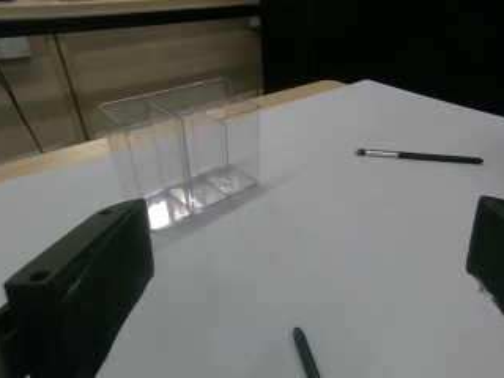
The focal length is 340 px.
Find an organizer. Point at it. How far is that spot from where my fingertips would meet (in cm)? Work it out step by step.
Where the fingertips would meet: at (305, 211), depth ≈ 11.4 cm
Organizer: at (183, 129), depth ≈ 27.0 cm
Forward = object depth − fingertip depth = 27.0 − 11.4 = 15.6 cm
Right of the fingertips ≈ -8.3 cm
Down from the fingertips ≈ -5.4 cm
Distance = √(forward² + right² + down²) = √(15.6² + (-8.3)² + (-5.4)²) = 18.5 cm
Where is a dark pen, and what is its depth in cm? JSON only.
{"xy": [300, 337], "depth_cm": 21.3}
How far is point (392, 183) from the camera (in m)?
0.37
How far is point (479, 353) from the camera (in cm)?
21.1
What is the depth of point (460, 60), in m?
1.03
